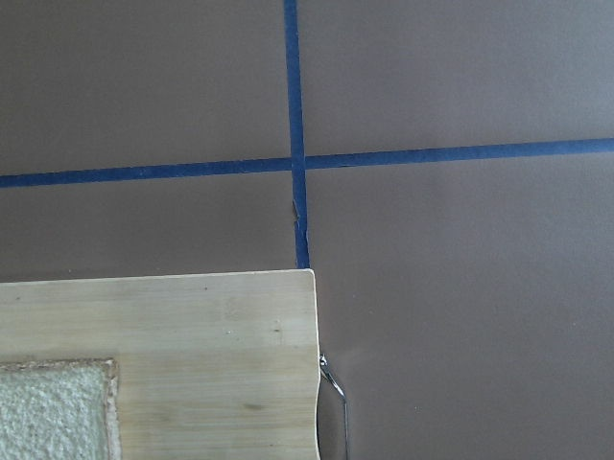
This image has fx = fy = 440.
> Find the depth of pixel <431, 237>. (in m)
Somewhere near 0.346 metres.
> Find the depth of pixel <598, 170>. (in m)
Looks like 0.345 metres.
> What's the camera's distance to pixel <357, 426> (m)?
Depth: 0.341 metres.
